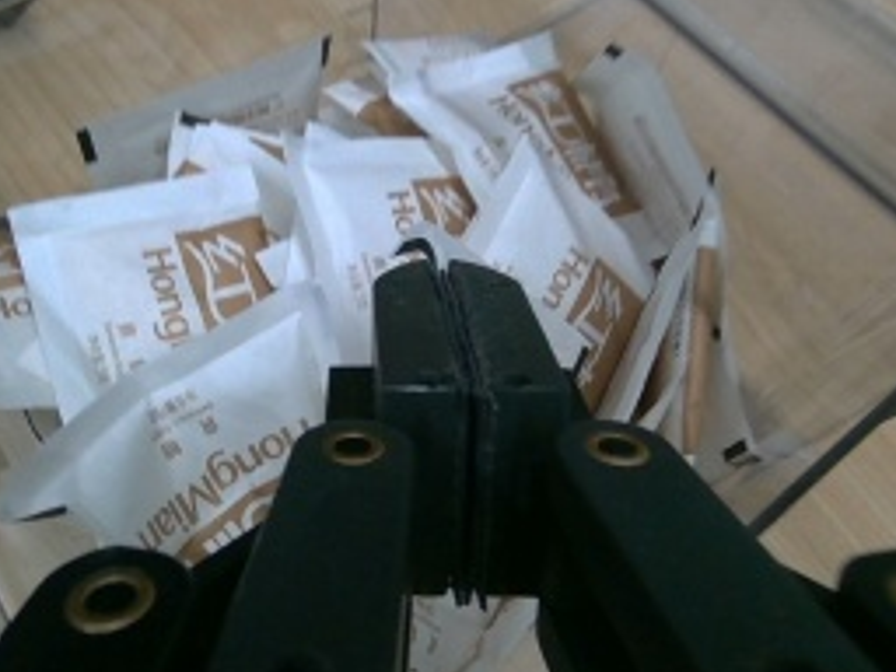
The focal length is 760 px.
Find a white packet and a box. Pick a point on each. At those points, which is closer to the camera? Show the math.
White packet: at (145, 271), depth ≈ 15.0 cm
Box: at (866, 5), depth ≈ 28.5 cm
Compare the depths: 15.0 < 28.5
Closer to the camera: white packet
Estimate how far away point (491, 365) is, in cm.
8.4
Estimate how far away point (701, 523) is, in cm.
6.2
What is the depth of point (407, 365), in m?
0.085
